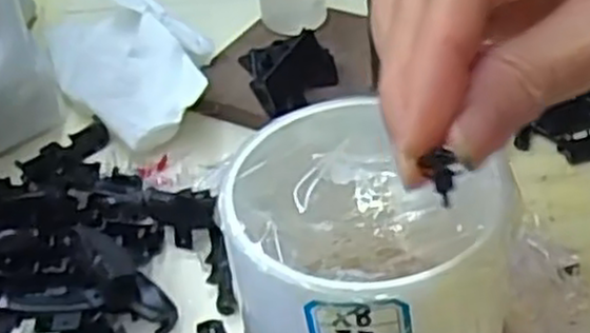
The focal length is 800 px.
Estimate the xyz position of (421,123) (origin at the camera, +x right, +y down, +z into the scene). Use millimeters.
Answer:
(29, -10, 177)

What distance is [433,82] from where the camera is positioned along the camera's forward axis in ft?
0.58

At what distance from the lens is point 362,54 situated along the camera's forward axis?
0.40 meters

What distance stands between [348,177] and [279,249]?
3.9cm

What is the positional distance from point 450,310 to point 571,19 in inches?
3.22

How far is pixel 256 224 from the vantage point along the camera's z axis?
8.92 inches

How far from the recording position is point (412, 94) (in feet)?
0.59

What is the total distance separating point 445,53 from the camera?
0.18 metres

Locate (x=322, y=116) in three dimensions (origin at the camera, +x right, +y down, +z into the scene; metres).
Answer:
(0.010, -0.017, 0.265)

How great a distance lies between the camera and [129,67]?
39.8 cm

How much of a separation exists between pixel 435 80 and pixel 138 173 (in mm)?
207

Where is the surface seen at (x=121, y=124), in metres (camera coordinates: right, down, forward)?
(-0.076, -0.019, 0.362)

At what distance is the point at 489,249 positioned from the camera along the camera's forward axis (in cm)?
21.2

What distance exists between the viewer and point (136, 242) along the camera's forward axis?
1.022 ft

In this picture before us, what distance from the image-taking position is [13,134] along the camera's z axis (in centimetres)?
37.6
